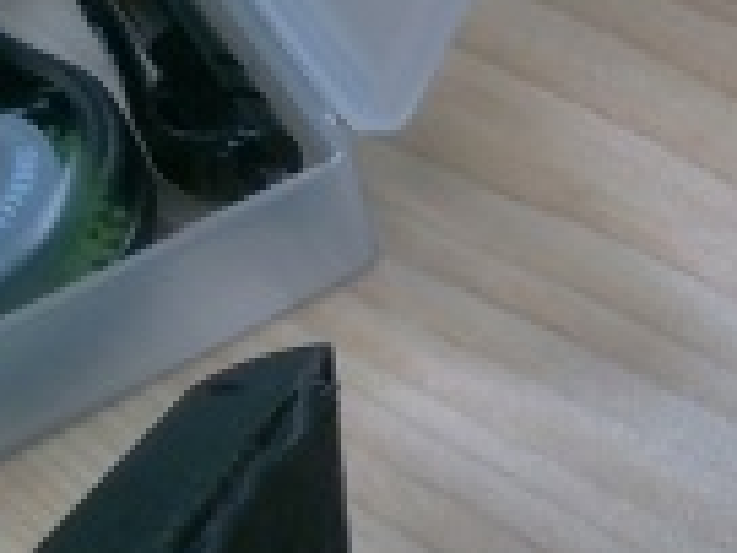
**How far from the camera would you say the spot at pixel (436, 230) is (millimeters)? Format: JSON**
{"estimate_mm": 150}

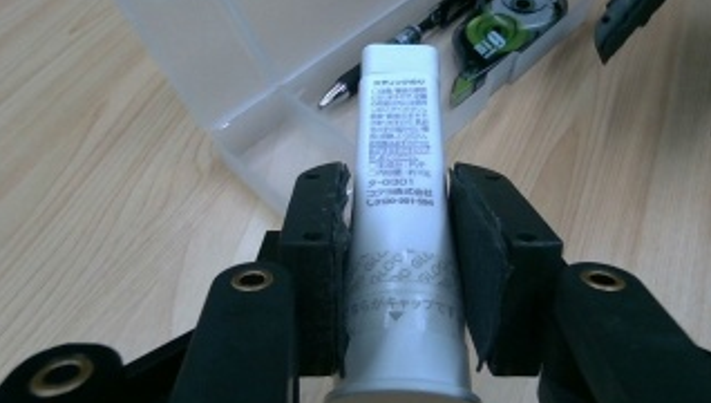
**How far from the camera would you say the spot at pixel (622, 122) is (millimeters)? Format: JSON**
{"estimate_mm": 237}

